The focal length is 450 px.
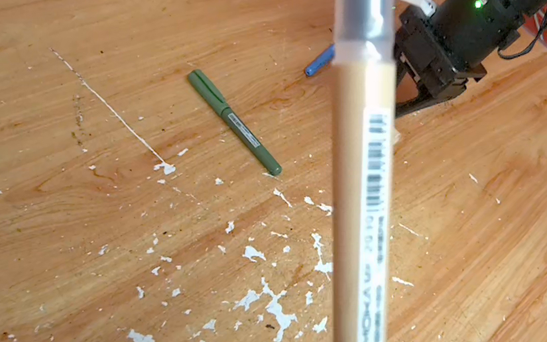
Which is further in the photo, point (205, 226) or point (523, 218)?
point (523, 218)

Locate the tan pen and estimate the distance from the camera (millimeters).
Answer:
[363,219], 80 millimeters

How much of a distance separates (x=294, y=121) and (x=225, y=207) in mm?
119

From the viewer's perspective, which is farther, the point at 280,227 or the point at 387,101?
the point at 280,227

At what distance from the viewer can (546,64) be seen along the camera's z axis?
57.4cm

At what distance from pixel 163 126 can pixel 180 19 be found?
15.3 cm

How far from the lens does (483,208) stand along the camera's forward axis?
41.8 cm

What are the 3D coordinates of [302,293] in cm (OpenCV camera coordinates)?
(2.6, 9.1, 35.4)

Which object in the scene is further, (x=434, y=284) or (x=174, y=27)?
(x=174, y=27)

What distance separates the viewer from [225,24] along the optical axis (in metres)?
0.539

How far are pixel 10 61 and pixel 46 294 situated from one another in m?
0.230

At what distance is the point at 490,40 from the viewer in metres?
0.330

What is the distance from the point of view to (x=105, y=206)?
1.271 ft

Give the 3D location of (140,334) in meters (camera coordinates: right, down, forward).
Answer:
(-0.088, 0.107, 0.330)

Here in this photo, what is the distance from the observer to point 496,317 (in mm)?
350

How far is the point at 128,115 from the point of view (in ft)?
1.463

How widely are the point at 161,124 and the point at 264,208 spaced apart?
12.6cm

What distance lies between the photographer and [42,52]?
48.2 cm
